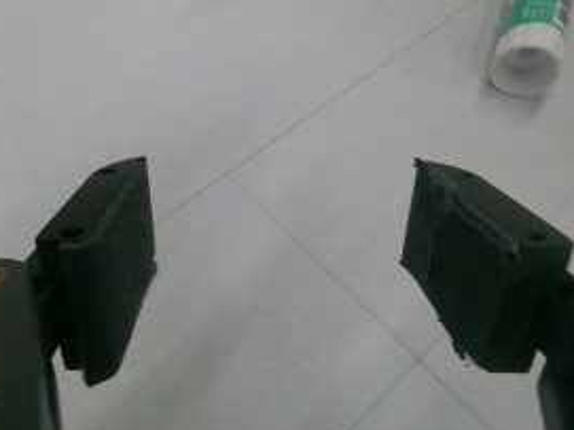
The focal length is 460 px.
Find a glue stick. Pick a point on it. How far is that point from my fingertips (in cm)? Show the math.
Where the fingertips would meet: pixel (270, 217), depth ≈ 10.8 cm
Glue stick: pixel (534, 32), depth ≈ 17.7 cm
Forward = object depth − fingertip depth = 17.7 − 10.8 = 6.9 cm
Right of the fingertips ≈ 10.6 cm
Down from the fingertips ≈ -7.5 cm
Total distance = √(forward² + right² + down²) = √(6.9² + 10.6² + (-7.5)²) = 14.7 cm
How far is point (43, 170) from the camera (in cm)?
17.3
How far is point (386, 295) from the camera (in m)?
0.153
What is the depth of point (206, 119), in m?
0.187
